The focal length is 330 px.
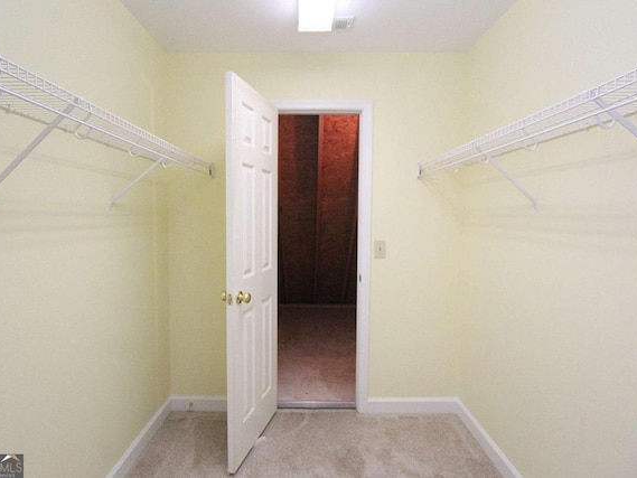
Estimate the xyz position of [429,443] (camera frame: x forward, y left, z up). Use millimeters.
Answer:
(1962, -652, -1210)

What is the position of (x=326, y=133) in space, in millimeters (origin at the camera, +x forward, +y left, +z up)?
(3290, -75, 1049)

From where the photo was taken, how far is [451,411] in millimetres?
2277

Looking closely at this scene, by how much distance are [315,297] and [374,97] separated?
3.45 m

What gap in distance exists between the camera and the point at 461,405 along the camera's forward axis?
2217 millimetres

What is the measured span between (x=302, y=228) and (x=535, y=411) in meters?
3.01

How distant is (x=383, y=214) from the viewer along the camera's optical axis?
2.21 meters

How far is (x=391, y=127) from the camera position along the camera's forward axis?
7.18 ft

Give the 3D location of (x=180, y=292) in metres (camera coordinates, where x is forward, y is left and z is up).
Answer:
(2.19, 0.93, -0.36)

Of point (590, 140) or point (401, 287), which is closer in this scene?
point (590, 140)

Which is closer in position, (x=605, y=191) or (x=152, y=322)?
(x=605, y=191)

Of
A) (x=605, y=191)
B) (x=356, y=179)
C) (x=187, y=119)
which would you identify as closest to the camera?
(x=605, y=191)

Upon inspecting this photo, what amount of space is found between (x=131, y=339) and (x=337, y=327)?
2.86 m

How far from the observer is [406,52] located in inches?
84.8

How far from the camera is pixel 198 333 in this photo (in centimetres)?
221

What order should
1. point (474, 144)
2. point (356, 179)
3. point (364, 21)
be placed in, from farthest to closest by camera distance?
point (356, 179), point (364, 21), point (474, 144)

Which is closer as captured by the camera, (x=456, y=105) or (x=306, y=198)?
(x=456, y=105)

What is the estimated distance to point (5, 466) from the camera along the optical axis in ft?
3.35

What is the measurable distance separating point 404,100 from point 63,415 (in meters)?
2.42

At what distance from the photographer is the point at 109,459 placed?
1.53 meters

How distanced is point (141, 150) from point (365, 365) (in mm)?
1851

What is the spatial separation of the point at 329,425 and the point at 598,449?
54.4 inches

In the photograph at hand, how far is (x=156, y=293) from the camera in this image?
2.01 m
